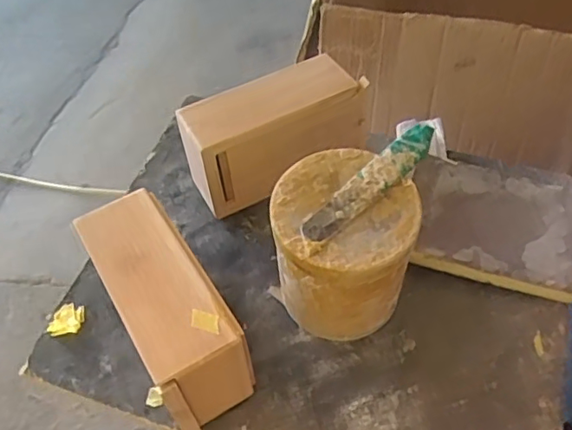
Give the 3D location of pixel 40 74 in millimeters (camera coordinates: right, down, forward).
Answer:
(-459, -262, 1053)

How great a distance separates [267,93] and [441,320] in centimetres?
19.7

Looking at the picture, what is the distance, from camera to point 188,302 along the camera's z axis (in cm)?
30.4

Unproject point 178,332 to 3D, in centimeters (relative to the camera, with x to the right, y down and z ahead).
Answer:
(-5.6, 6.1, 29.2)

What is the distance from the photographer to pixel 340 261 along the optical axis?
29.8 cm

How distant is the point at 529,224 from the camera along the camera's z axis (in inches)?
15.59

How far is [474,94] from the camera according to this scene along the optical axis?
1.978 feet

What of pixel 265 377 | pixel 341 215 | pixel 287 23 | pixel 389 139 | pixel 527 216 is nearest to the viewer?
pixel 341 215

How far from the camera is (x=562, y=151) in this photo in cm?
61.4

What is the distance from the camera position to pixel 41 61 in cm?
104.7

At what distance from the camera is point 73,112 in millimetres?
1007

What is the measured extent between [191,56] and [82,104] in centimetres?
22.2

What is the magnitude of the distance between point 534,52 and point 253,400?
1.448 feet

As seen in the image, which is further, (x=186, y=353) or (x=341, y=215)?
(x=341, y=215)

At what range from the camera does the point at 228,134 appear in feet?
1.241

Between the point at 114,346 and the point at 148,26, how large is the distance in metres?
0.865

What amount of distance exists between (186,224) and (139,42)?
0.753 metres

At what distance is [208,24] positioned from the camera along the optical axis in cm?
109.9

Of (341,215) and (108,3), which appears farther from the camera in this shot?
(108,3)

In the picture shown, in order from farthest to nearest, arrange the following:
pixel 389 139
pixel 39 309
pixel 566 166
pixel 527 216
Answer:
pixel 39 309 → pixel 566 166 → pixel 389 139 → pixel 527 216

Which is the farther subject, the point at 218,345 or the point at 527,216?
the point at 527,216

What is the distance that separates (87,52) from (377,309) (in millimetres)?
930

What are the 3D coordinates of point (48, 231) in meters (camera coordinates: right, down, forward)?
(-0.375, 0.025, 0.891)
